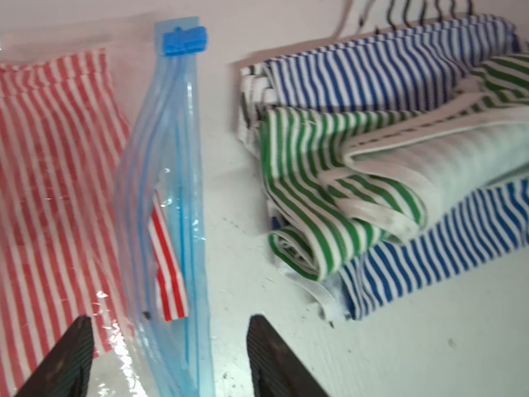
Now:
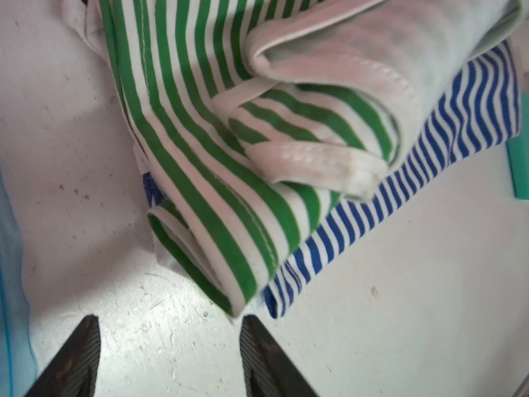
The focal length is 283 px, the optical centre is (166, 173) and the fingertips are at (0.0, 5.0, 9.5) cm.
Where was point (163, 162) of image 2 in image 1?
[286, 202]
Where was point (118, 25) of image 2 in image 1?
[267, 143]
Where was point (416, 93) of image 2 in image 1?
[437, 190]
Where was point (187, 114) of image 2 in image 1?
[300, 187]
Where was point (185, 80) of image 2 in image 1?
[299, 169]
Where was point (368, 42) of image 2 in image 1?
[412, 160]
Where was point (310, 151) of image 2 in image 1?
[371, 207]
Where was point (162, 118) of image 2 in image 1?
[286, 188]
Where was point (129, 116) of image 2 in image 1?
[269, 186]
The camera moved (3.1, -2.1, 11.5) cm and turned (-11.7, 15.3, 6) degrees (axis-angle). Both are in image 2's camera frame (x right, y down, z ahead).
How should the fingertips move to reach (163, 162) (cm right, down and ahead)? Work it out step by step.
Same point in image 1: (286, 202)
Lens distortion: small
Corrected for the turn = (286, 202) rotated by (11.7, -15.3, -6) degrees = (204, 136)
Disparity in x = 204 - 163 = 41 px
Pixels from centre = 204 - 166 = 38 px
Depth = (focal length * move right - pixels from centre * move ahead) / disparity = (283 * 3.1 - 38 * 11.5) / 41 = (877.3 - 437) / 41 = 440.3 / 41 = 10.7 cm
Right of the camera = (x - centre x) * depth / focal length = (163 - 166) * 10.7 / 283 = -0.1 cm
Down from the camera = (y - centre y) * depth / focal length = (162 - 173) * 10.7 / 283 = -0.4 cm
From the fingertips = (right, down, depth) - fingertips = (-0.1, -0.4, 10.7) - (0.0, 5.0, 9.5) = (-0.1, -5.4, 1.2) cm
Would the fingertips close on that exact spot? no
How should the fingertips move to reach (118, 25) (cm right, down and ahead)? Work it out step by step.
Same point in image 1: (267, 143)
Lens distortion: small
Corrected for the turn = (267, 143) rotated by (11.7, -15.3, -6) degrees = (183, 79)
Disparity in x = 183 - 118 = 65 px
Pixels from centre = 183 - 166 = 17 px
Depth = (focal length * move right - pixels from centre * move ahead) / disparity = (283 * 3.1 - 17 * 11.5) / 65 = (877.3 - 195.5) / 65 = 681.8 / 65 = 10.5 cm
Right of the camera ≈ -1.8 cm
Down from the camera ≈ -5.2 cm
From the fingertips = (right, down, depth) - fingertips = (-1.8, -5.2, 10.5) - (0.0, 5.0, 9.5) = (-1.8, -10.2, 1.0) cm
Would the fingertips close on that exact spot? no
